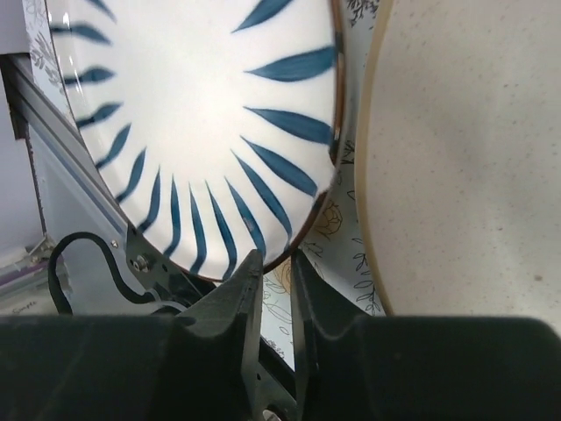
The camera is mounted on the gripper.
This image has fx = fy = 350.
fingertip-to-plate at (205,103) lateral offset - left 1.4 inches
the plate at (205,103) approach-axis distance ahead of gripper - 2.5 inches
